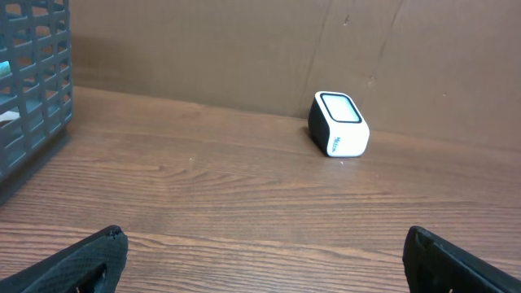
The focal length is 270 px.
Question: If I want the fingers aimed exactly at the basket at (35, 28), how do I shift them without going forward? (Unit: cm)
Answer: left by 23.0 cm, up by 6.4 cm

Question: What is the forward (approach-axis) distance from the jaw tips to the basket? (Unit: cm)
Answer: 22.1 cm

